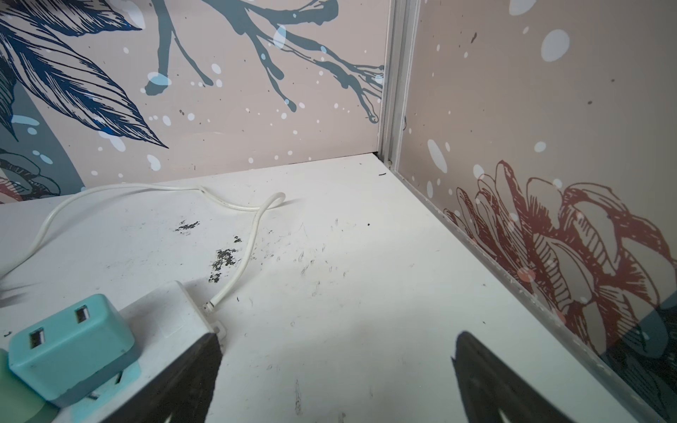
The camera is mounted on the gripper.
For my depth test, please say which of the point at (359, 55) and the point at (541, 250) is the farther object.
[A] the point at (541, 250)
[B] the point at (359, 55)
Answer:
[B]
For my depth test, please say which of the point at (412, 344) and the point at (75, 162) is the farther object.
[A] the point at (412, 344)
[B] the point at (75, 162)
Answer:
[B]
For my depth test, please say which of the point at (231, 407) and the point at (395, 270) is the farther object.
[A] the point at (231, 407)
[B] the point at (395, 270)
Answer:
[B]
the depth at the point at (213, 76)?
[A] 147 millimetres
[B] 240 millimetres
[C] 393 millimetres
Answer:
[C]
